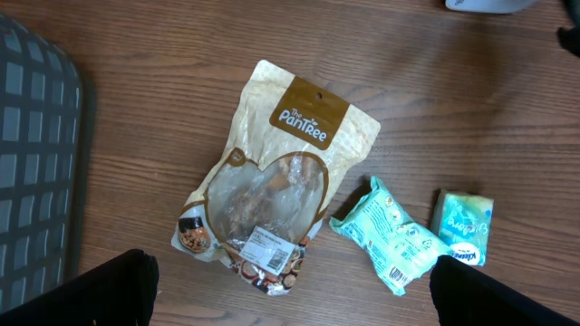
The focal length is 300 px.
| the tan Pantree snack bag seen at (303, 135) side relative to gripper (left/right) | Right |
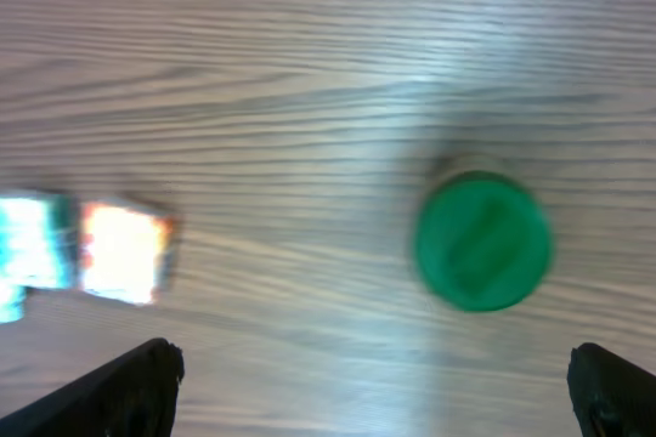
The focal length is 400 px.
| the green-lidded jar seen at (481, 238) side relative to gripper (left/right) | Right |
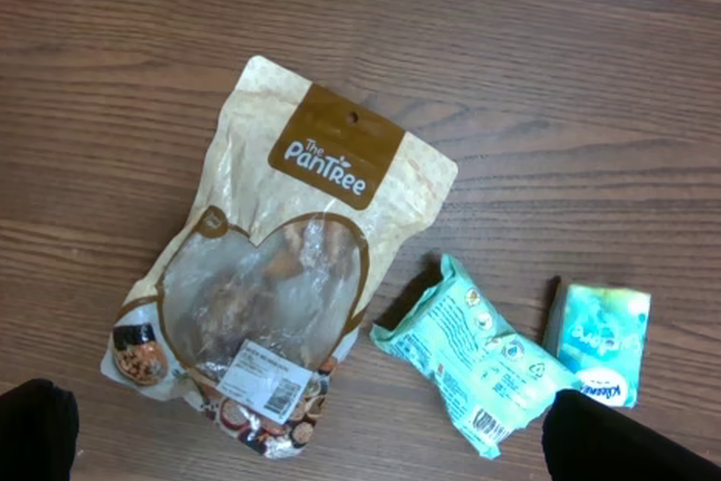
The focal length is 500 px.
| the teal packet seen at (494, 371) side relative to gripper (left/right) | Right |
